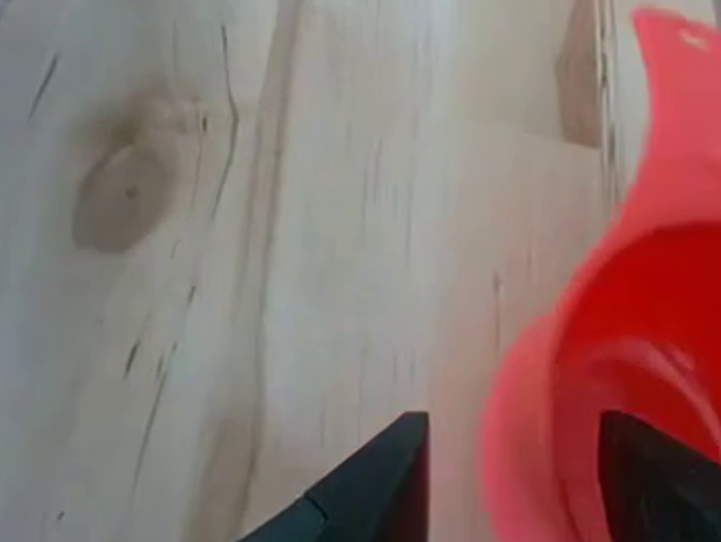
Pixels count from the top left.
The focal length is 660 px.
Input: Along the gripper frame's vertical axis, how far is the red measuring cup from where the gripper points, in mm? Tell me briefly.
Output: Nudge it 6 mm up.
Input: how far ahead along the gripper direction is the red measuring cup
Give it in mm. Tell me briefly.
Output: About 38 mm along the axis.
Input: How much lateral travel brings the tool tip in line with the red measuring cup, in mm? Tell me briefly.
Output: 45 mm right, approximately.
